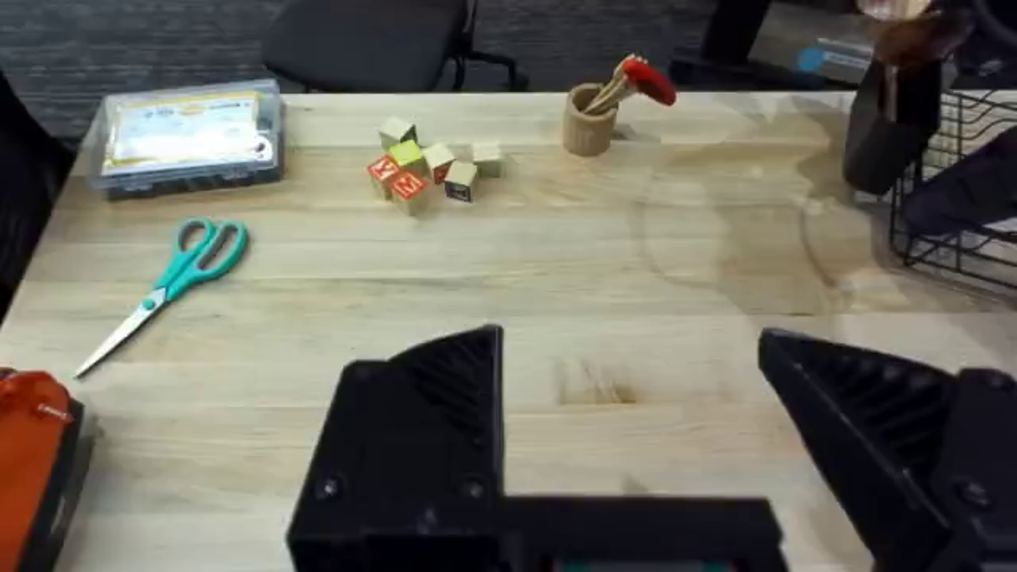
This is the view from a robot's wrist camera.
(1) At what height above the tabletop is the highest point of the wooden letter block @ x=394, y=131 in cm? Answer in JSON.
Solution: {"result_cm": 3.1}
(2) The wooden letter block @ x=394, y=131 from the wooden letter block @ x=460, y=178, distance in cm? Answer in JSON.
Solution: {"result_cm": 10.4}
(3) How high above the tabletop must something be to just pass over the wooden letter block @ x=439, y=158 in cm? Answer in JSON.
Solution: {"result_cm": 3.2}
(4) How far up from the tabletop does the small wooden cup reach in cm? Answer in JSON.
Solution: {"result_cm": 5.8}
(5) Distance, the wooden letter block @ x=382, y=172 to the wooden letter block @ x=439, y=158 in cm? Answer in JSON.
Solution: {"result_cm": 6.5}
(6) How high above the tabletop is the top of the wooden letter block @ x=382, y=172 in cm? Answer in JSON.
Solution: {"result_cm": 3.0}
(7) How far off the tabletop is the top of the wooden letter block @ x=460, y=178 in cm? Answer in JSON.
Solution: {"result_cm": 3.2}
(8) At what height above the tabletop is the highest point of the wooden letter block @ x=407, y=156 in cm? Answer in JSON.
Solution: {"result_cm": 3.1}
